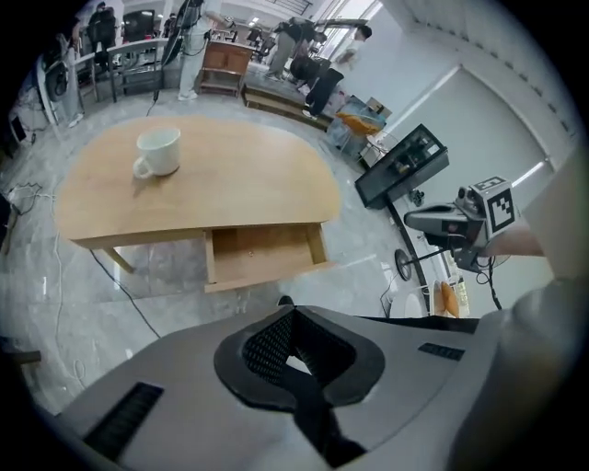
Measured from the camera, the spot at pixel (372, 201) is 157.9 centimeters away.
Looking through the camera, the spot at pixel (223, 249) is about 38.3 centimeters away.
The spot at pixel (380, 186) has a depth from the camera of 145.8 centimeters.
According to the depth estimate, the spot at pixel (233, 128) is 46.7 centimeters from the camera.
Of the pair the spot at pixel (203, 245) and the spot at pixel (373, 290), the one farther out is the spot at pixel (373, 290).
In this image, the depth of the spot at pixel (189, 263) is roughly 61.1 centimeters.
